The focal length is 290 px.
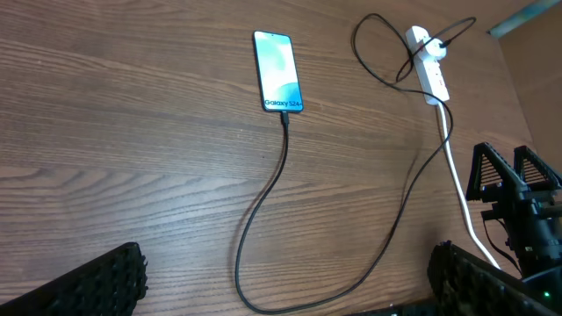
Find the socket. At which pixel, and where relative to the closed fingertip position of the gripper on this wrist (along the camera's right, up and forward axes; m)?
(426, 65), offset (0.345, 0.255, 0.579)

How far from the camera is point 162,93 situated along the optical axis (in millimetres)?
415

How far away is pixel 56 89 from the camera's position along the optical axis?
358mm

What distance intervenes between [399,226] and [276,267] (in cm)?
25.9

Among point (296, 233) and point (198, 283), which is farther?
point (296, 233)

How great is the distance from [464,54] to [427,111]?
1.010ft

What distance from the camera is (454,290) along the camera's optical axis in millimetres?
78

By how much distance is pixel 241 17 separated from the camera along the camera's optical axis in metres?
0.52

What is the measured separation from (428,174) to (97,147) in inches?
23.73

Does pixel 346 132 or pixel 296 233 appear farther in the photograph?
pixel 346 132

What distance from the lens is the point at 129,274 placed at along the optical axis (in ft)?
0.29

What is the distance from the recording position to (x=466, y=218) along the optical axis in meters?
0.61

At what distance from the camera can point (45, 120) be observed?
344 mm

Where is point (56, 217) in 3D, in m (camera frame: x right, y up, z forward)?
(-0.256, -0.067, 0.322)

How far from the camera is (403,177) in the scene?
571 mm

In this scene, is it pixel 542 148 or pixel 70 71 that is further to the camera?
pixel 542 148

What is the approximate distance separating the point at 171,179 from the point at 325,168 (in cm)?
25.1

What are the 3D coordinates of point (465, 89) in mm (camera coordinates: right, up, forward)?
(501, 189, 770)
